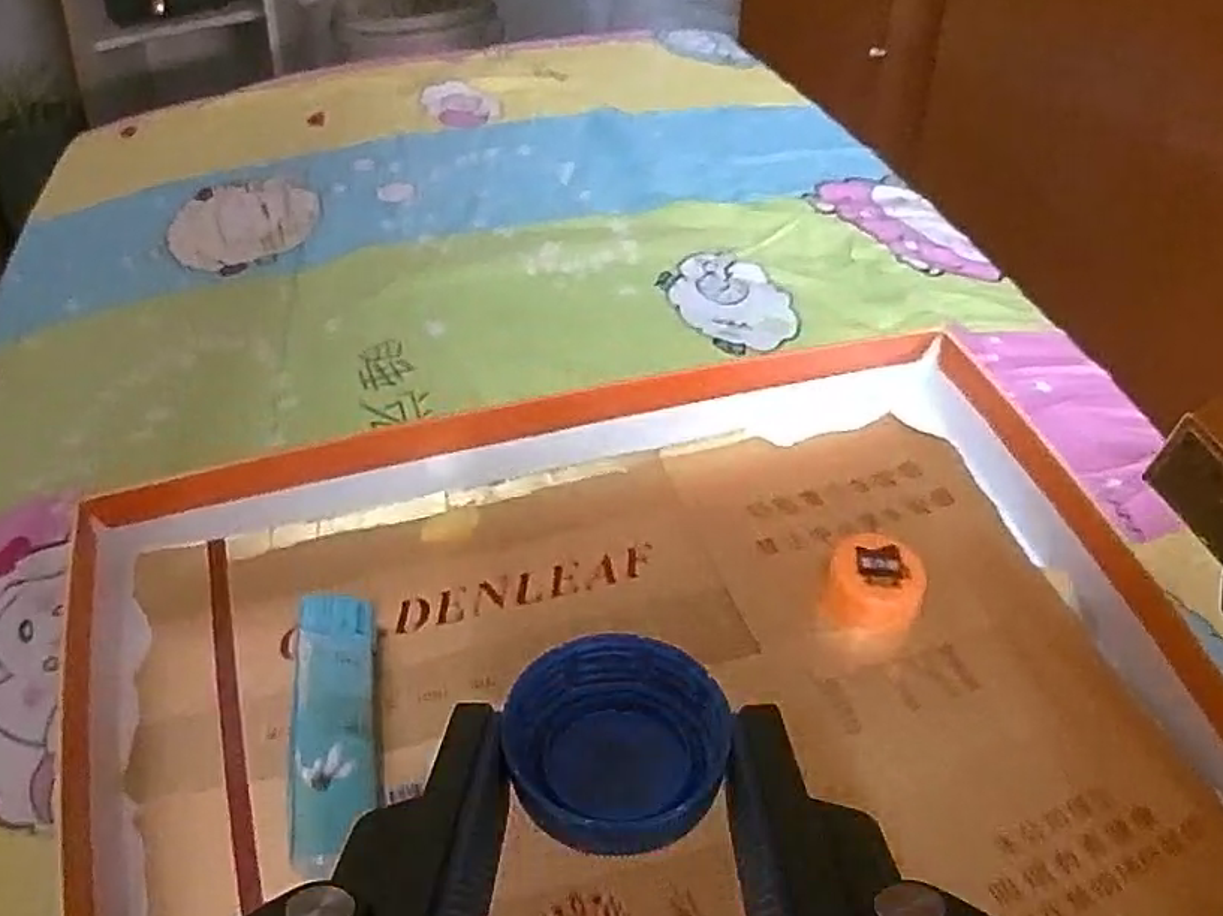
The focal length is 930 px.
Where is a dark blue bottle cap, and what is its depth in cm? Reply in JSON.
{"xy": [617, 738], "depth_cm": 11.8}
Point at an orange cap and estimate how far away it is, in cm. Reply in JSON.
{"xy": [874, 582], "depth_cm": 26.0}
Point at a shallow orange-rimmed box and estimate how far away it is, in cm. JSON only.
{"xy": [520, 418], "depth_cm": 28.5}
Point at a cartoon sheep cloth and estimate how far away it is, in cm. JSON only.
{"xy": [415, 246], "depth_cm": 41.0}
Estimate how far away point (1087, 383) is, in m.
0.358
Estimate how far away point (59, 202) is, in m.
0.470
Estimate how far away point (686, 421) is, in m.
0.307
